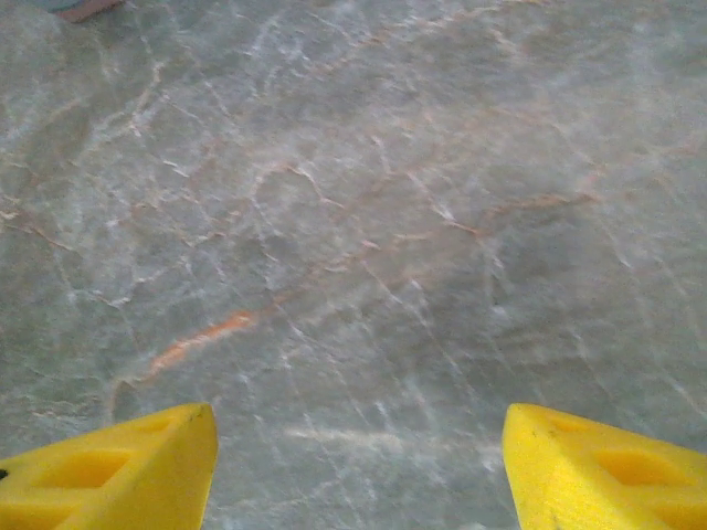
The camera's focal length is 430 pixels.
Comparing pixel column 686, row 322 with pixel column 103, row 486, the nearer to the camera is pixel column 103, row 486.
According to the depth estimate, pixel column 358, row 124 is 13.3 cm from the camera.
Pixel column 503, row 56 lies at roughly 11.7 cm from the camera.
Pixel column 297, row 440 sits 14.8 cm from the camera.
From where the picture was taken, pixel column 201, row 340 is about 15.9 cm away.
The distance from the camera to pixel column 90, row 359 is 18.0 cm.
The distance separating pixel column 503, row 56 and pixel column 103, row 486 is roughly 12.9 cm.
